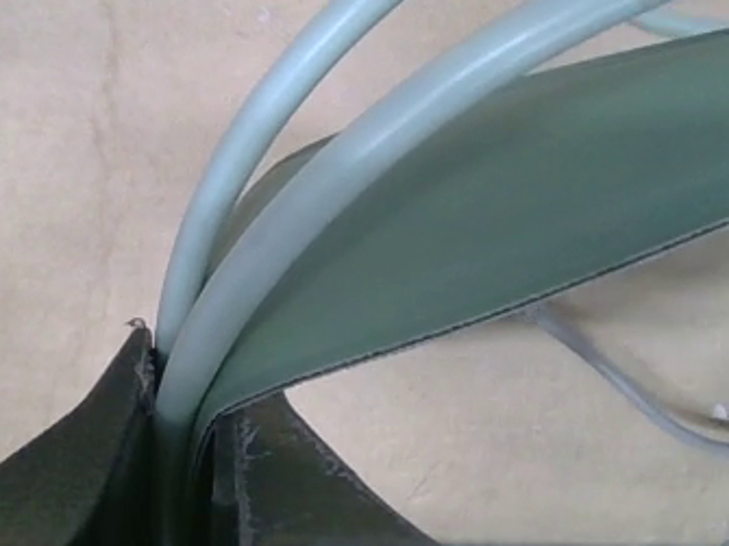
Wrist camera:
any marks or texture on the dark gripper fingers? Light scuffs and scratches
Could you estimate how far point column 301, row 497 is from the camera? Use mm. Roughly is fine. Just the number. 89
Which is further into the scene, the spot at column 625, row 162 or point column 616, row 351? point column 616, row 351
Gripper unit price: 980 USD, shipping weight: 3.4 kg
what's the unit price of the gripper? 980 USD
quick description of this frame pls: Dark gripper fingers are closed around a wide flexible band and smooth rounded tubes or cables, above a pale tan surface with a thinner cable on it.
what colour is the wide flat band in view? The wide flat band is a muted green.
